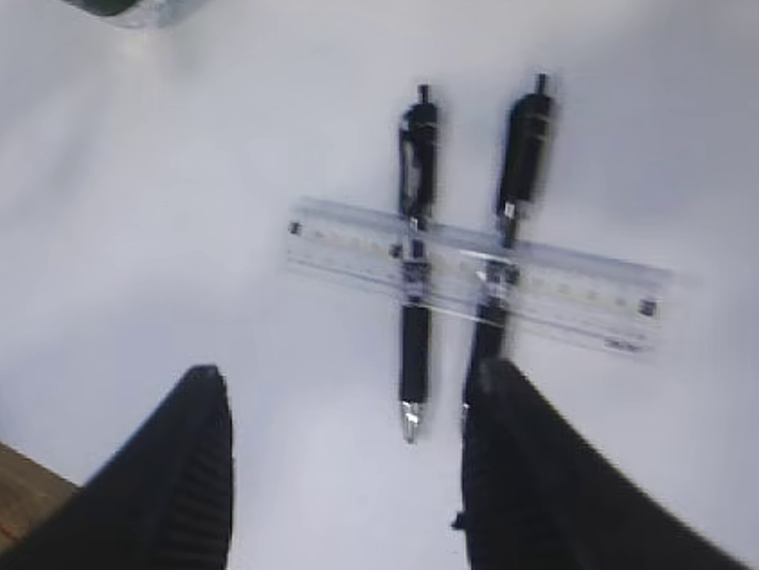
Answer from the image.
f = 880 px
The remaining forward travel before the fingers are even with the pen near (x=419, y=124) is 0.244 m.
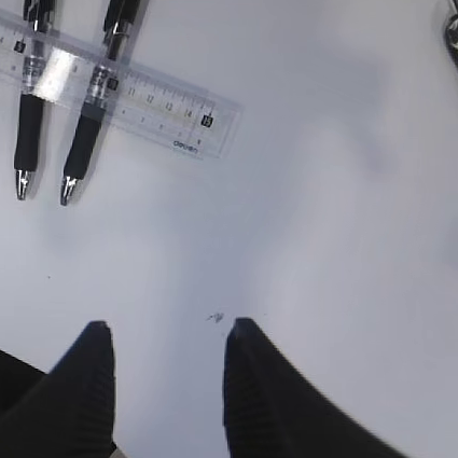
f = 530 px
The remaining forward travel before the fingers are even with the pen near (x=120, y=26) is 0.178 m.
